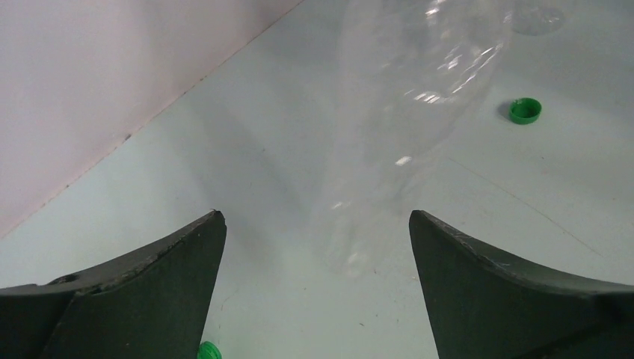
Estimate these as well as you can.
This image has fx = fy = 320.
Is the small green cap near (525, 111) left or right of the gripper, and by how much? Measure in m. right 0.23 metres
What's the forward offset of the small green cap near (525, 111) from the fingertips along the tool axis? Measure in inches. 8 inches
